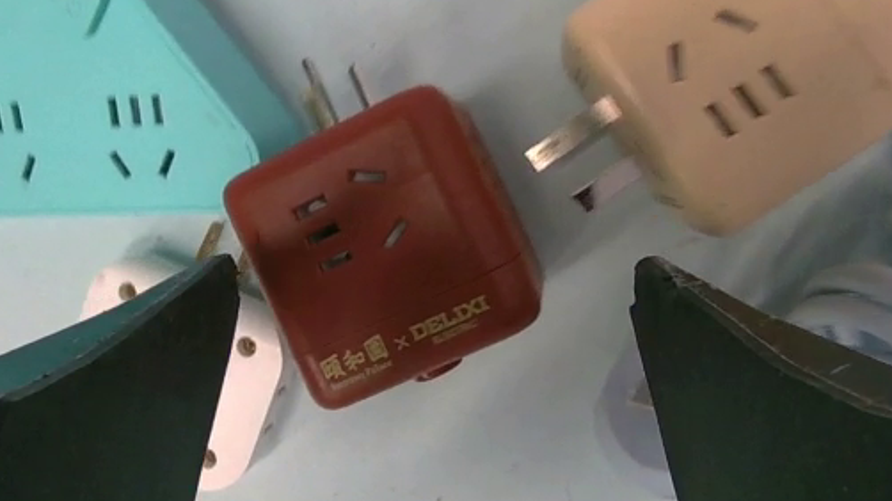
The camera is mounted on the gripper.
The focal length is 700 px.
Q: To slip past the beige cube adapter at (768, 45) without contact, should the gripper travel along the right or left part of the frame?
A: left
Q: To nest the red Delixi cube adapter at (381, 231) onto the beige cube adapter at (768, 45), which horizontal direction must the red Delixi cube adapter at (381, 231) move as the camera sees it: left or right?
A: right
